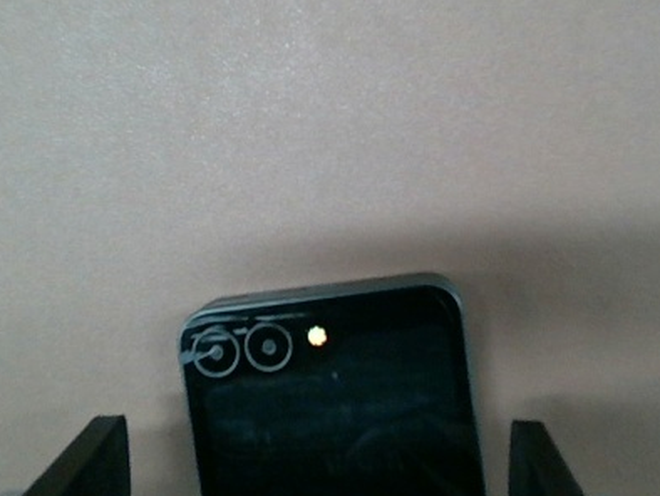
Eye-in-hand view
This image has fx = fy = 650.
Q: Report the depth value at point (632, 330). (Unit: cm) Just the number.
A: 16.7
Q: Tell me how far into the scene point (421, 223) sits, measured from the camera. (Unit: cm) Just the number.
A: 16.9
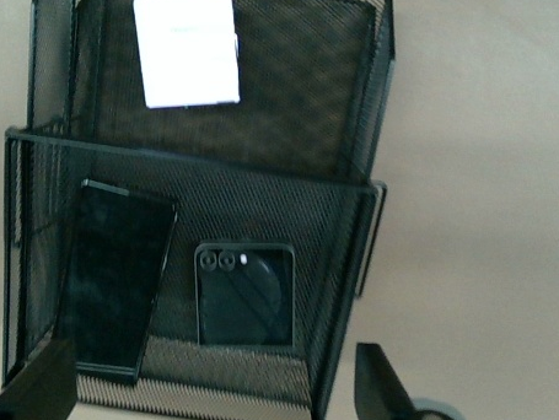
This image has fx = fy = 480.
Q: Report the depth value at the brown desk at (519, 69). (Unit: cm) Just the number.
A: 44.0
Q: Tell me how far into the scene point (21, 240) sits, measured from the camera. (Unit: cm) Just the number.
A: 34.3
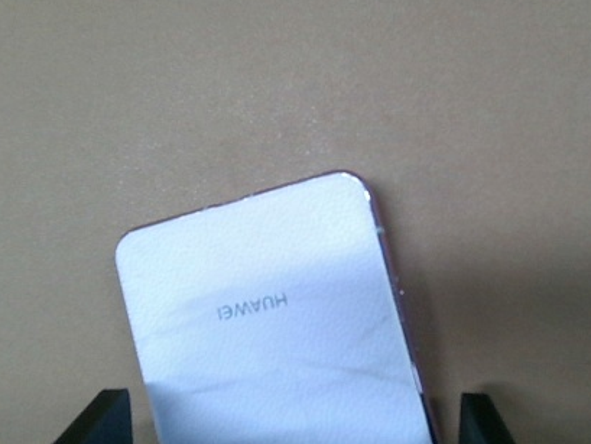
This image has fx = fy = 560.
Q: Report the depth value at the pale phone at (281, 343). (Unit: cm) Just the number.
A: 14.4
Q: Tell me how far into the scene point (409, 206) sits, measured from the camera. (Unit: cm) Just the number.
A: 16.0
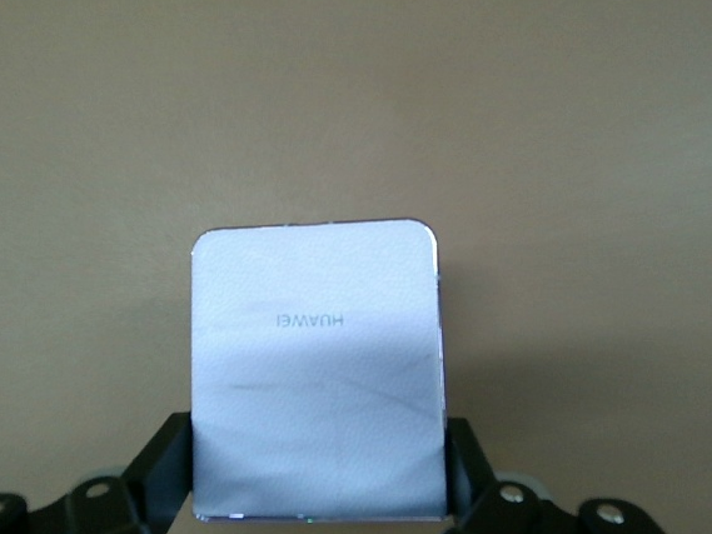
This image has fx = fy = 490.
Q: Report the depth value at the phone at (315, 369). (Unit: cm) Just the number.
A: 13.9
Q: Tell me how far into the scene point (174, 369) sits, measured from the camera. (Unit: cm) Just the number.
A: 22.5
